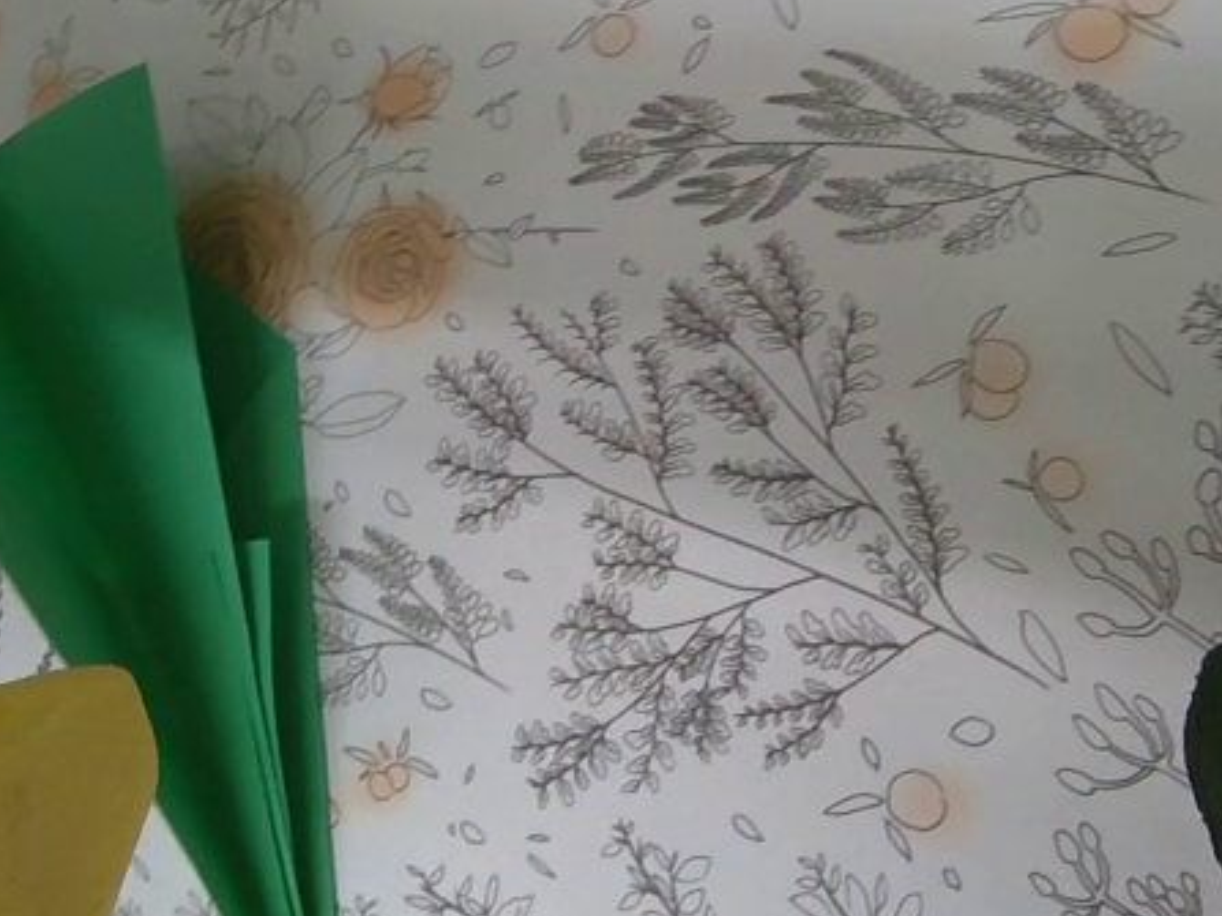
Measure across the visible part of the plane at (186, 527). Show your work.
Real span ≈ 5.7 cm
Opposite edges: (11, 579), (305, 492)
Span in the image = √((305 - 11)² + (579 - 492)²) = 307 px
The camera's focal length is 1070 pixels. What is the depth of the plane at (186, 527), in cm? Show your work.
Distance = focal length · real span / span in the image = 1070 · 5.7 / 307 = 19.9 cm
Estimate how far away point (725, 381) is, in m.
0.191
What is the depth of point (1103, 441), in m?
0.168
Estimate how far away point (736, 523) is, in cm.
18.4
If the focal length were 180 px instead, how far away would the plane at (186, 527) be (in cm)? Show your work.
Distance = focal length · real span / span in the image = 180 · 5.7 / 307 = 3.3 cm
